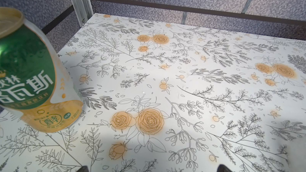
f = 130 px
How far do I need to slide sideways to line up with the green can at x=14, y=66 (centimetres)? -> left by 10
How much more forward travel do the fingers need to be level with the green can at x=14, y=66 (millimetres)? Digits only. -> 33
